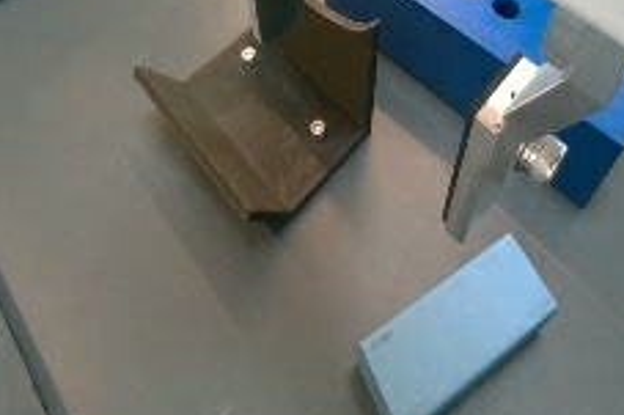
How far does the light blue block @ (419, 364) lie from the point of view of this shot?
21.0 cm

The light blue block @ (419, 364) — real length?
10.1 cm

